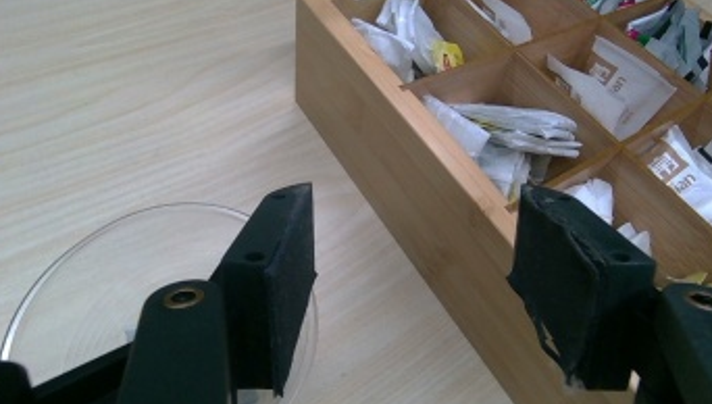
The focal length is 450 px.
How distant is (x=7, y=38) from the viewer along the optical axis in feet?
0.945

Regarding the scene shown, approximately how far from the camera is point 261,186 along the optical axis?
248 mm

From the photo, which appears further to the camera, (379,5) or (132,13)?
(132,13)

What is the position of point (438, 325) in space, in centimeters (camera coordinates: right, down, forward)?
(3.9, 5.9, 21.5)

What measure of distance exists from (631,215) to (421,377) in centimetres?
11.8

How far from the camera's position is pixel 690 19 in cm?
24.8

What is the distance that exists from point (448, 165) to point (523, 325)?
6.7 centimetres

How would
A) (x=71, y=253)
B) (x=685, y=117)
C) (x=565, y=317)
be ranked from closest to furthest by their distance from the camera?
(x=565, y=317) < (x=71, y=253) < (x=685, y=117)

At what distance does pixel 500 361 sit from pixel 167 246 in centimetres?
14.4

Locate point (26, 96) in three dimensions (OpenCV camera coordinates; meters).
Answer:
(-0.187, -0.060, 0.265)

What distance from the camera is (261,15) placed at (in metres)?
0.329

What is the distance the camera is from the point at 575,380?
0.078 m

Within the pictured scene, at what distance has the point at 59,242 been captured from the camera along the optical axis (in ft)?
0.717

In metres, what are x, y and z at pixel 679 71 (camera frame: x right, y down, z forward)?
(0.168, -0.067, 0.223)

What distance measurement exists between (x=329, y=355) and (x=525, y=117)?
133mm

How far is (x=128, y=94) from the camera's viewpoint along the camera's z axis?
274 mm

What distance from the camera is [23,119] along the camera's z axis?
255 mm

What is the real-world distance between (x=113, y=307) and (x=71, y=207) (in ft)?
0.419

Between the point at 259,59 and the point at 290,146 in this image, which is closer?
the point at 290,146

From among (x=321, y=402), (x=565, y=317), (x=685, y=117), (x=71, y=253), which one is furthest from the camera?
(x=685, y=117)

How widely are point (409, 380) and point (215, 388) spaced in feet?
0.530

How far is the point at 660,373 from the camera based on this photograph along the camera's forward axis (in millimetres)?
66

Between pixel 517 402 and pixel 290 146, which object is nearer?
pixel 517 402
